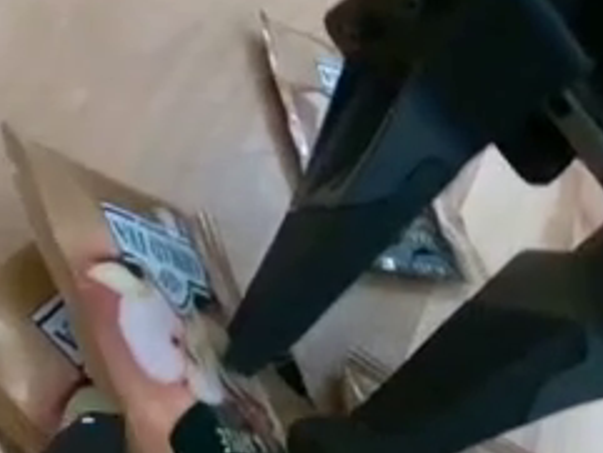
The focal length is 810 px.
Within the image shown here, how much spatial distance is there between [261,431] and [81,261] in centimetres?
4.2

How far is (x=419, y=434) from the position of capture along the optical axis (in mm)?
142

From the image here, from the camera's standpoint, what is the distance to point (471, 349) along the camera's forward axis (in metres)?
0.147

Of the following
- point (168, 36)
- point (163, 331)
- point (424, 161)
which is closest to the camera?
point (163, 331)

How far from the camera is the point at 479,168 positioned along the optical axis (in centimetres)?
27.3

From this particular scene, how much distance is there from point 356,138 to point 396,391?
0.045 metres

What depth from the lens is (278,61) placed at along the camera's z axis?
0.212 m

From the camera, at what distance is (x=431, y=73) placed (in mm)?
134

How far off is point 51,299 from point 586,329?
88 mm

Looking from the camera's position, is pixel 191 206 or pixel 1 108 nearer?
pixel 1 108

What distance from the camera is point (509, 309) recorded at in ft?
0.488

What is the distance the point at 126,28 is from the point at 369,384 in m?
0.091

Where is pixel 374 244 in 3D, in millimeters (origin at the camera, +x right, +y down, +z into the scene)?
(11, 3, 136)

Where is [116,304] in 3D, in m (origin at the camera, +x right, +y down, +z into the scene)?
(-0.025, 0.010, 0.108)

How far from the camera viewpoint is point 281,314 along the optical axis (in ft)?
0.442

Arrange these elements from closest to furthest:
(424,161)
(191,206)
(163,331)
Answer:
1. (163,331)
2. (424,161)
3. (191,206)

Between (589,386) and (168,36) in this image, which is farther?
(168,36)

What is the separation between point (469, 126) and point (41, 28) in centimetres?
8.1

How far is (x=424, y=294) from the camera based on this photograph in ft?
0.689

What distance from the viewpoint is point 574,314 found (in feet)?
0.476

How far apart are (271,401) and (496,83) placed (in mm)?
61

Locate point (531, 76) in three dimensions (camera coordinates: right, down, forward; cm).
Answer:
(3.4, -2.2, 13.5)

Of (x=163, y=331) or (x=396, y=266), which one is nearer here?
(x=163, y=331)
